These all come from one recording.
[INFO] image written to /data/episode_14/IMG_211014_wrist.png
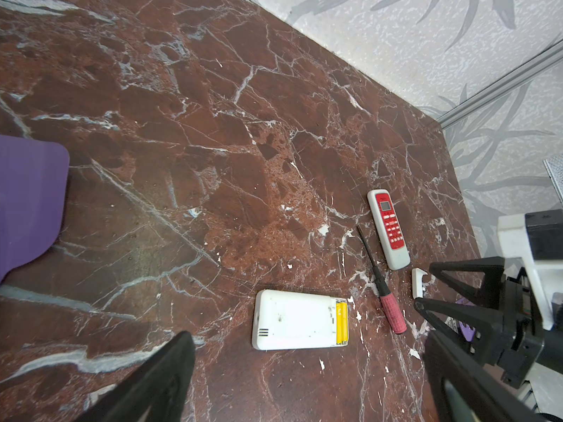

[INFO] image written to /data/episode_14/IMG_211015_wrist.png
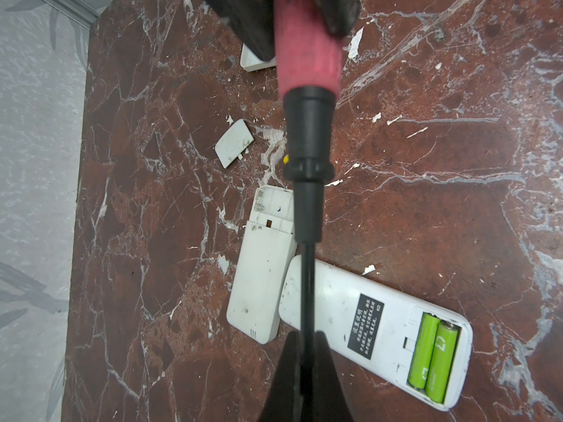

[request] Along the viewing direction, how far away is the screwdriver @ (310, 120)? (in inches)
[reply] 2.7
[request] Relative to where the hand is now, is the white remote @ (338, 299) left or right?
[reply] right
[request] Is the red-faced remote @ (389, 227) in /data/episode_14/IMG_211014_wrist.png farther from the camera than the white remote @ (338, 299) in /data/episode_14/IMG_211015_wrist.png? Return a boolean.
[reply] True
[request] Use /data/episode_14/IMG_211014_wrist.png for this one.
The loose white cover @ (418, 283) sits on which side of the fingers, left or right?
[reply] right
